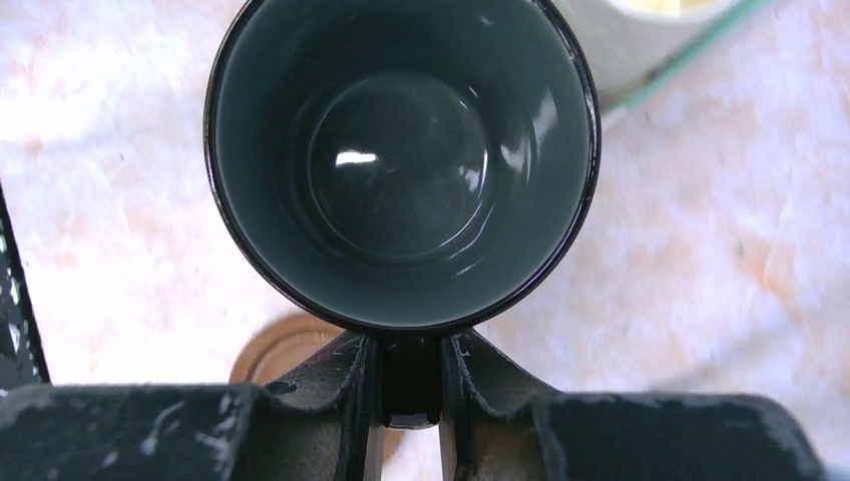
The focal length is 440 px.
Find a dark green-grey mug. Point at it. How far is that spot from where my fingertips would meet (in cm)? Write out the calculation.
Where the fingertips would meet: at (413, 303), depth: about 14.9 cm
Dark green-grey mug: at (402, 129), depth: about 12.8 cm
Ahead = object depth - fingertip depth = 12.8 - 14.9 = -2.1 cm
Right of the fingertips: about -0.3 cm
Down from the fingertips: about -5.4 cm
Total distance = sqrt(ahead^2 + right^2 + down^2) = sqrt((-2.1)^2 + (-0.3)^2 + (-5.4)^2) = 5.8 cm
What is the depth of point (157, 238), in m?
0.27
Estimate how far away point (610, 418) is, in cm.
3.3
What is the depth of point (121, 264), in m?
0.27
